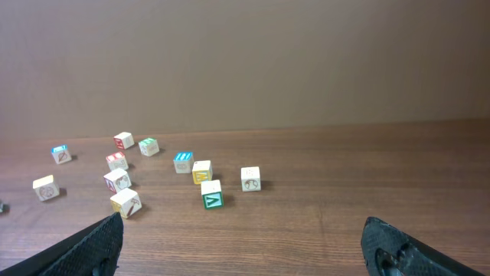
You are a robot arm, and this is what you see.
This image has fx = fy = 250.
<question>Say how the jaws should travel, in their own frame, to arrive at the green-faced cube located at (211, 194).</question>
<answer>left by 4.8 centimetres, down by 15.9 centimetres and forward by 22.9 centimetres</answer>
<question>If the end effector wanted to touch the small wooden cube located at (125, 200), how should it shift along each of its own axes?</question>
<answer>left by 17.7 centimetres, down by 16.7 centimetres and forward by 22.3 centimetres</answer>
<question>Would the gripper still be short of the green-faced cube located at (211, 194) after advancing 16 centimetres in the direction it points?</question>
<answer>yes</answer>
